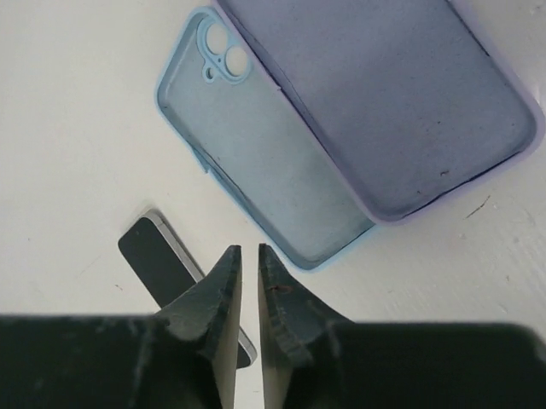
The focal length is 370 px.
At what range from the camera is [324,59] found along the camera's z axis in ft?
0.57

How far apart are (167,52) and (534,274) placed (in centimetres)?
22.7

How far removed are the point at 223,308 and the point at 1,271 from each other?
64.4 centimetres

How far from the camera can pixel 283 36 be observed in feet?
0.59

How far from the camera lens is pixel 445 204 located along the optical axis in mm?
174

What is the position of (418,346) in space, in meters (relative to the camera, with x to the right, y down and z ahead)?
(0.013, 0.012, 0.032)

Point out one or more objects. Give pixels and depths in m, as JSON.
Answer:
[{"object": "lilac case", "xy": [395, 102], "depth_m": 0.166}, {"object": "light-blue case", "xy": [267, 187], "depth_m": 0.218}]

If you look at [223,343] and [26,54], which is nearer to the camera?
[223,343]

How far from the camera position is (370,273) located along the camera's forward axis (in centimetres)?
20.9

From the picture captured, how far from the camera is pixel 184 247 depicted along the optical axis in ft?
0.94

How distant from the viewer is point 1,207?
1.513 feet

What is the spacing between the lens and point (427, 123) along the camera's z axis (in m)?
0.16

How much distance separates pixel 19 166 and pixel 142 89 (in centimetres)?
24.1

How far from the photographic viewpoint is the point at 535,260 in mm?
164

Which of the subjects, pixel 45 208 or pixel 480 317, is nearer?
pixel 480 317

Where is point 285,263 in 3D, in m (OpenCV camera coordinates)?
(0.007, 0.037, 0.231)

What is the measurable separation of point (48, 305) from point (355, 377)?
58.7 cm
